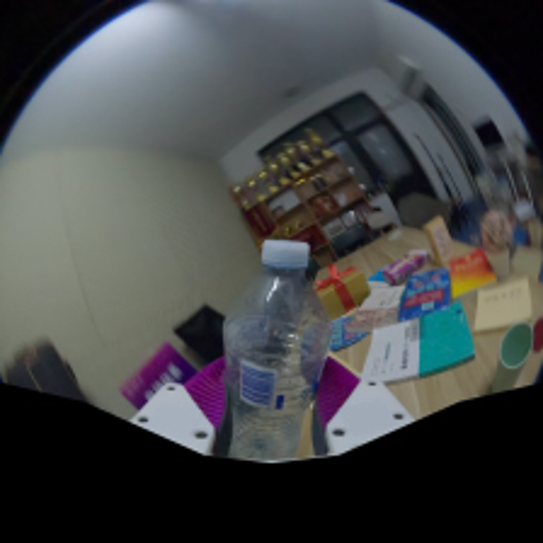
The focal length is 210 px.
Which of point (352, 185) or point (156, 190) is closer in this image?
point (156, 190)

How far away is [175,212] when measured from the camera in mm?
2144

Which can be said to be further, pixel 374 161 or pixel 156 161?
pixel 374 161

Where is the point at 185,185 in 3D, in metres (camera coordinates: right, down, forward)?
(-1.151, -1.117, 2.464)

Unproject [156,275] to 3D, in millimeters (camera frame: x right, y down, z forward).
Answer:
(-1014, 42, 1649)

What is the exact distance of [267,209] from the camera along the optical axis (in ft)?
10.864

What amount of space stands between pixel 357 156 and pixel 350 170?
0.295 m

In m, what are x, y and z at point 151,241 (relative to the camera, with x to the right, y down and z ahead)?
(-1.127, -0.271, 1.726)

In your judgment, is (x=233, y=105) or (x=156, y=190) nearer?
(x=156, y=190)

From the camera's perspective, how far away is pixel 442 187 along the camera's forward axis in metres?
2.495

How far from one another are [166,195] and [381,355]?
8.095ft

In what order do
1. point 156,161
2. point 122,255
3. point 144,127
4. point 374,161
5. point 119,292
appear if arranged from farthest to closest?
1. point 374,161
2. point 156,161
3. point 144,127
4. point 122,255
5. point 119,292

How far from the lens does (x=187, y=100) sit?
1629 millimetres

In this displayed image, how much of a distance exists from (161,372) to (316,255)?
272.1 cm

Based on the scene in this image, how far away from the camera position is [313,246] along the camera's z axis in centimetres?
323.4

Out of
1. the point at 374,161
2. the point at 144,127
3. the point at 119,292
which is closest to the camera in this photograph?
the point at 119,292

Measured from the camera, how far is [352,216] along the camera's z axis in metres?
3.017

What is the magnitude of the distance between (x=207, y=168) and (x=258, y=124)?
45.48 inches

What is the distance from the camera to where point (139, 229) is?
1646 mm

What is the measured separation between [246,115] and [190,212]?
5.752 feet

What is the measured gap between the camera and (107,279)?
122.4 cm

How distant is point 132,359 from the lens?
1.141 meters

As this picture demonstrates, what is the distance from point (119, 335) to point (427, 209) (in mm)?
3444
